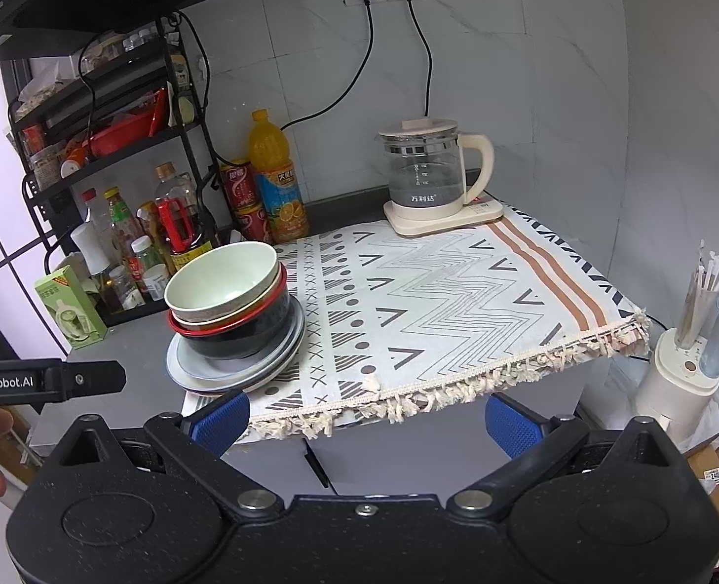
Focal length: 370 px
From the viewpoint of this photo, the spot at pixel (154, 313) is 636 millimeters away.
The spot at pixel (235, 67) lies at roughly 604 millimeters from the camera.
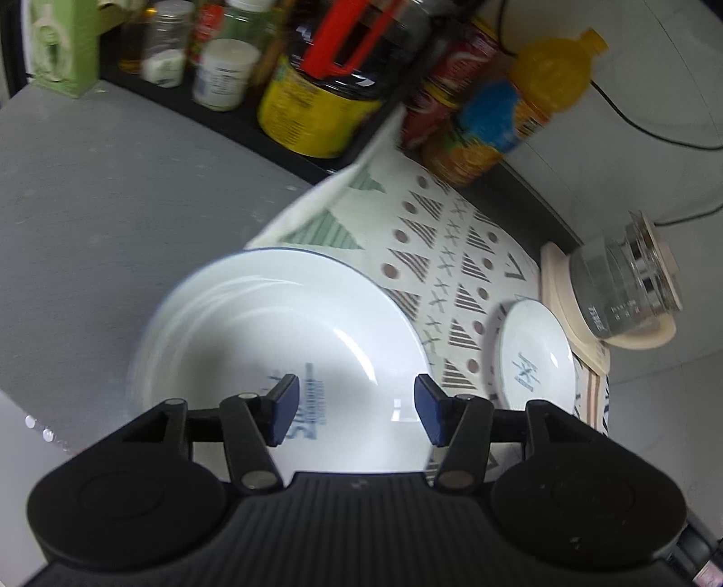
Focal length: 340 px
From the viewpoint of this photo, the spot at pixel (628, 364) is 775 millimeters away.
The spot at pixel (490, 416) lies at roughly 87 millimeters from the camera.
